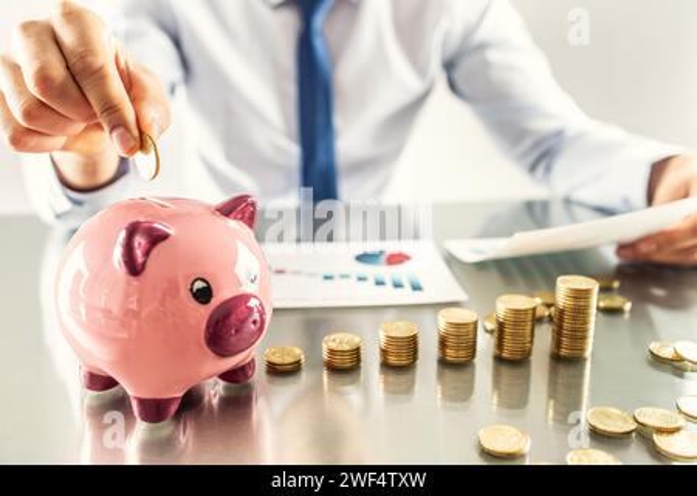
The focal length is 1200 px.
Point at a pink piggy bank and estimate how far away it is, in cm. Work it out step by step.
Position in the image: (164, 298)
Endpoints: (81, 371), (254, 217)
Apparent span = √((254 − 81)² + (371 − 217)²) = 232 px
Actual span ≈ 11.6 cm
Depth = focal length × actual span ÷ apparent span = 1200 × 11.6 ÷ 232 = 60.0 cm
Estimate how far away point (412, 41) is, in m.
1.072
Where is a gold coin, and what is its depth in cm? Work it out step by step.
Position in the image: (504, 440)
Endpoints: (479, 437), (528, 445)
Apparent span = √((528 − 479)² + (445 − 437)²) = 50 px
Actual span ≈ 2.5 cm
Depth = focal length × actual span ÷ apparent span = 1200 × 2.5 ÷ 50 = 60.0 cm
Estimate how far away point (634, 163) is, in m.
0.956
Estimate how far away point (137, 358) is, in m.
0.601
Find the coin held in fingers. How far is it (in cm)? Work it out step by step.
Position in the image: (147, 158)
Endpoints: (146, 134), (147, 180)
Apparent span = √((147 − 146)² + (180 − 134)²) = 46 px
Actual span ≈ 2.5 cm
Depth = focal length × actual span ÷ apparent span = 1200 × 2.5 ÷ 46 = 65.2 cm
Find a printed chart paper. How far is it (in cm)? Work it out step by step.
Position in the image: (360, 275)
Endpoints: (273, 273), (454, 278)
Apparent span = √((454 − 273)² + (278 − 273)²) = 181 px
Actual span ≈ 12.5 cm
Depth = focal length × actual span ÷ apparent span = 1200 × 12.5 ÷ 181 = 82.9 cm
